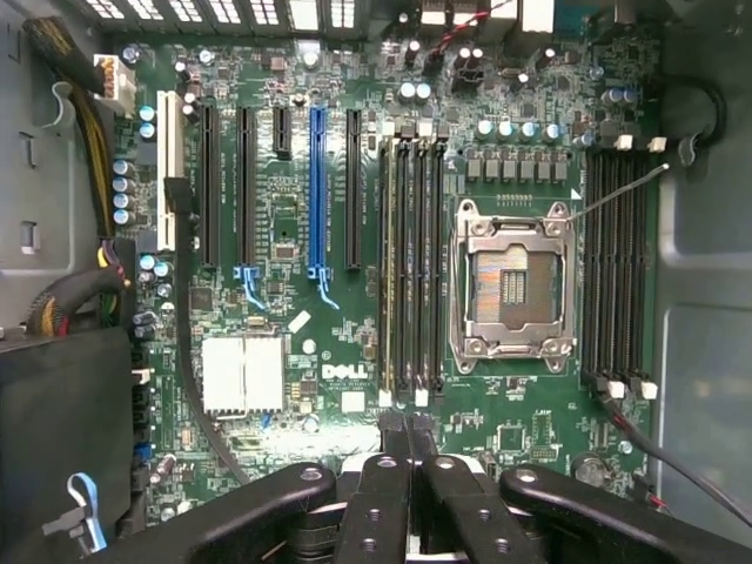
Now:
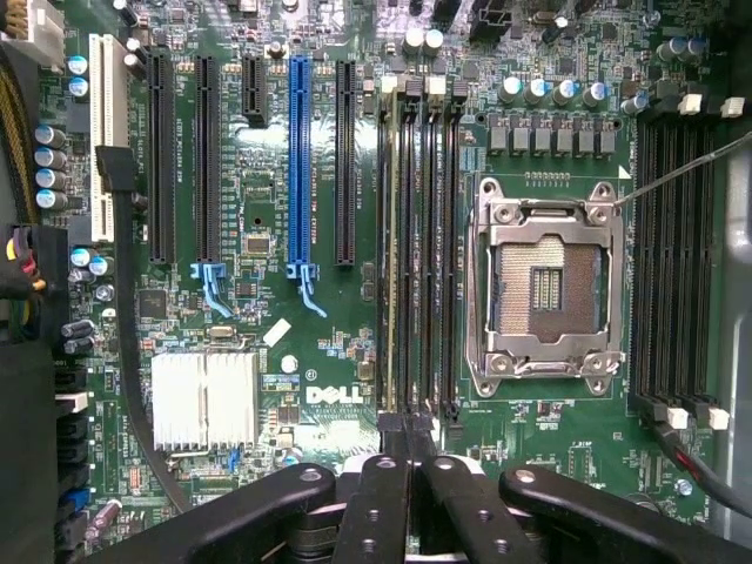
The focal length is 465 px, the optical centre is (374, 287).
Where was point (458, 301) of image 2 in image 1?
[443, 297]
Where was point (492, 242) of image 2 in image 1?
[470, 250]
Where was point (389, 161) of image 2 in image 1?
[387, 187]
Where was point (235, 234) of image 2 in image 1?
[266, 244]
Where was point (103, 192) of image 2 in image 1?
[167, 212]
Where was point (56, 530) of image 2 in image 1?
[131, 474]
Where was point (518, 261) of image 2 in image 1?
[491, 265]
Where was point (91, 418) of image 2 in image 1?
[152, 389]
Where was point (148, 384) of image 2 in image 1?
[197, 362]
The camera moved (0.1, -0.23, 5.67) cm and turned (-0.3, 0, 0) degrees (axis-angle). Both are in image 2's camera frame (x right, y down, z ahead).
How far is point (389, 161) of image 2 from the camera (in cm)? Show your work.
In image 1: (387, 187)
Lens distortion: small
Corrected for the turn = (387, 187) rotated by (0.3, 0, 0) degrees = (387, 184)
Shift in y = 184 - 161 = 23 px
Pixels from centre = 184 - 287 = -103 px
Depth = (focal length * move down - pixels from centre * move ahead) / shift = (465 * (-0.23) - (-103) * 5.67) / 23 = (-106.95 - (-584.01)) / 23 = 477.06 / 23 = 20.7 cm
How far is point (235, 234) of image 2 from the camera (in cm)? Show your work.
In image 1: (266, 244)
Lens distortion: small
Corrected for the turn = (266, 244) rotated by (0.3, 0, 0) degrees = (266, 242)
Shift in x = 266 - 235 = 31 px
Pixels from centre = 266 - 374 = -108 px
Depth = (focal length * move right - pixels from centre * move ahead) / shift = (465 * 0.1 - (-108) * 5.67) / 31 = (46.5 - (-612.36)) / 31 = 658.86 / 31 = 21.3 cm
